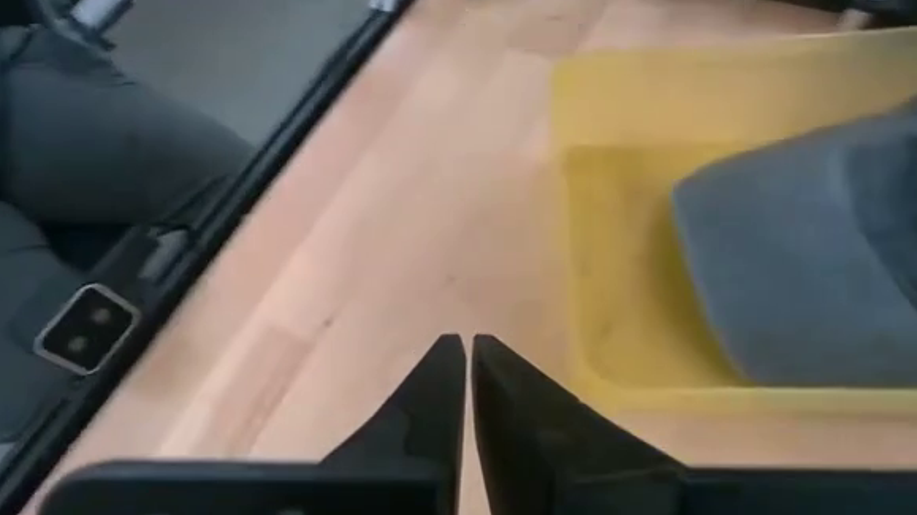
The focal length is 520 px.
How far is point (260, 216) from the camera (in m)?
0.34
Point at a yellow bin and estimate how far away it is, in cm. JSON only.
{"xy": [623, 205], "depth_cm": 31.1}
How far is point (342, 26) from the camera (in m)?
0.43
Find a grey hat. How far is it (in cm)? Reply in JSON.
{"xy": [803, 251], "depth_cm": 20.8}
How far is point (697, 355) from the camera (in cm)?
26.5
